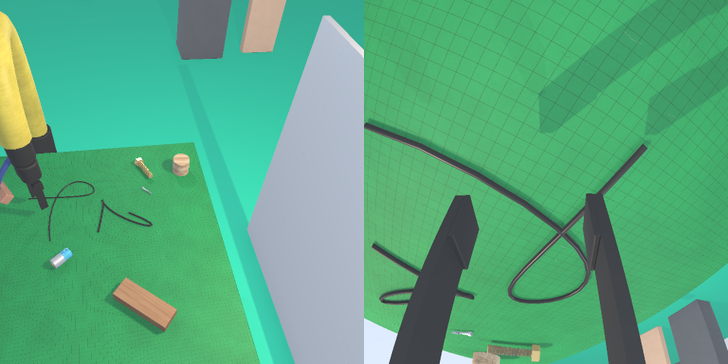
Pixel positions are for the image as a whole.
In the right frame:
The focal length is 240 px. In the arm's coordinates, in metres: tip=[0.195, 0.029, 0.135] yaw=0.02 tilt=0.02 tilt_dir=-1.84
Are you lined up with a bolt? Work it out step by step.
Bolt: pixel (458, 332)
Going straight down, the gripper lands at: (533, 166)
Error right in the image ≈ -0.130 m
Error up in the image ≈ -0.267 m
Image right, in the arm's axes = (cos(yaw), sin(yaw)) = (cos(0.02), sin(0.02)) = (1.000, 0.020)
Image up, in the arm's axes = (-sin(yaw), cos(yaw)) = (-0.020, 1.000)
Move = error right × image right + error up × image up = -0.130 × (1.000, 0.020) + (-0.267) × (-0.020, 1.000) = (-0.125, -0.270) m
New position = tip + move = (0.195, 0.029) + (-0.125, -0.270) = (0.070, -0.241) m
Distance to move = √((-0.125)² + (-0.270)²) = 0.298 m
Lined up (within 0.02 m)? 0.298 ≥ 0.02, so no
